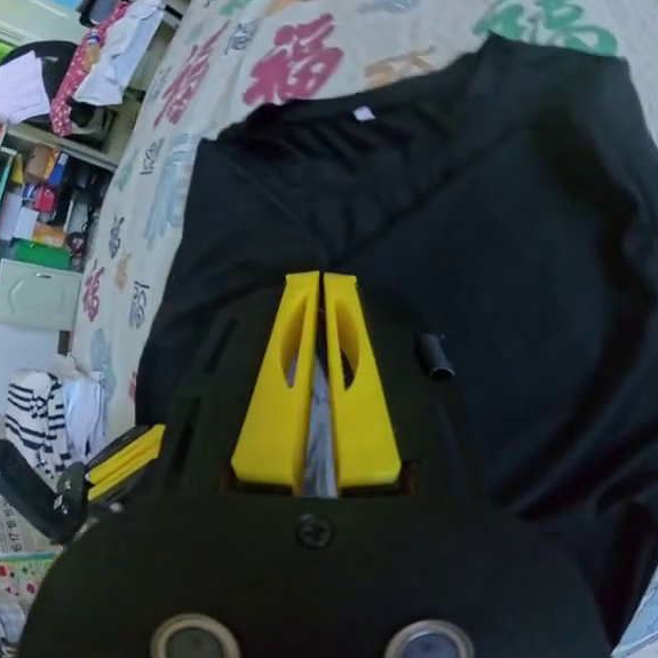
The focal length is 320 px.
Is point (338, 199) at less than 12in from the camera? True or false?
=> True
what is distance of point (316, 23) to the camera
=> 250mm
